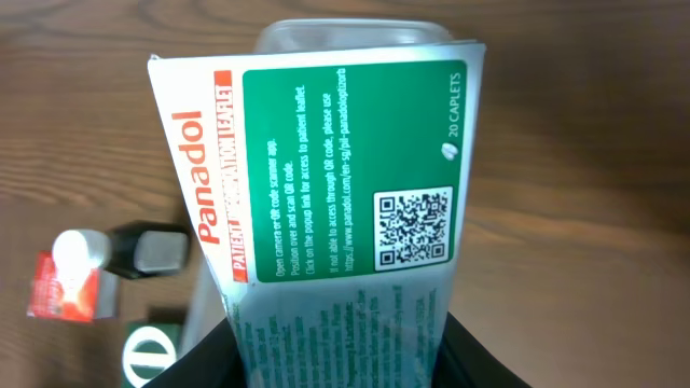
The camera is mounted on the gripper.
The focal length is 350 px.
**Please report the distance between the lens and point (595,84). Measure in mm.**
274 mm

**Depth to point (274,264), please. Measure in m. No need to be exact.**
0.06 m

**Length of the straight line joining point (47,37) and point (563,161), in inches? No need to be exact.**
25 in

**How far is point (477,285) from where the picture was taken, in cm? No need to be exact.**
27 cm

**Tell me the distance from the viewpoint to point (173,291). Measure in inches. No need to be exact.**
14 in

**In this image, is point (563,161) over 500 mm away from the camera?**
nope

